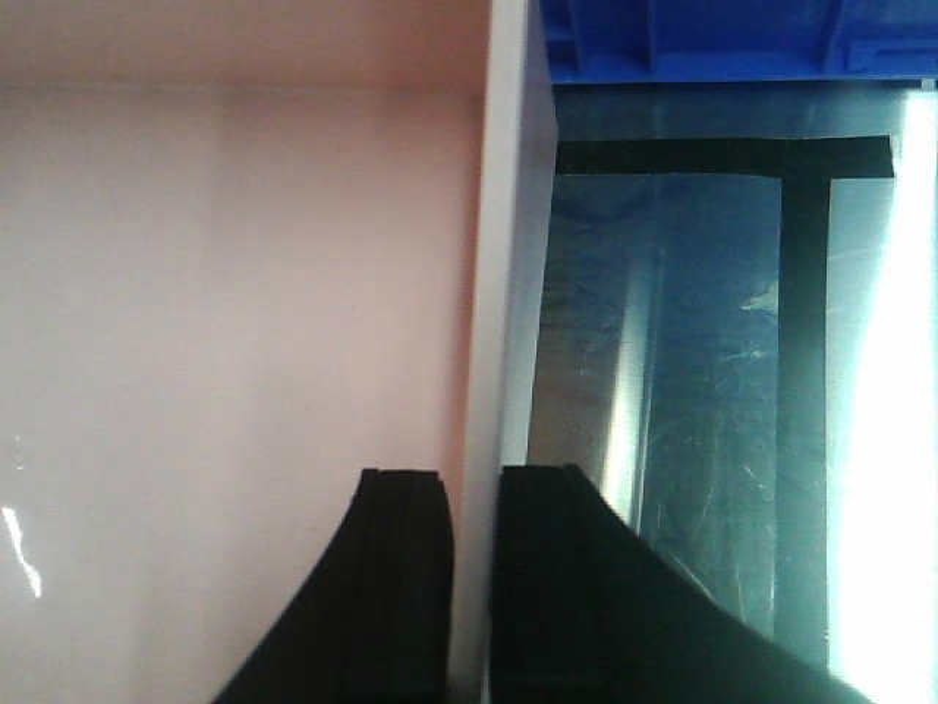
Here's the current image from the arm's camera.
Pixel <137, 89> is 13.3 cm above the work surface.
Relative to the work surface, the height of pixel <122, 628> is 9.0 cm.
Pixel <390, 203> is 11.5 cm above the work surface.
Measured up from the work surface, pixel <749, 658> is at 20.2 cm.
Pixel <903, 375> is 0.0 cm above the work surface.
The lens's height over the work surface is 27.6 cm.
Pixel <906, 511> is 0.0 cm above the work surface.
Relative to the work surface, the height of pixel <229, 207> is 12.0 cm.
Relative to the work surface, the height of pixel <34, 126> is 13.3 cm.
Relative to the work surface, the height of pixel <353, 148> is 12.1 cm.
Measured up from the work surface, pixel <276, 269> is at 11.3 cm.
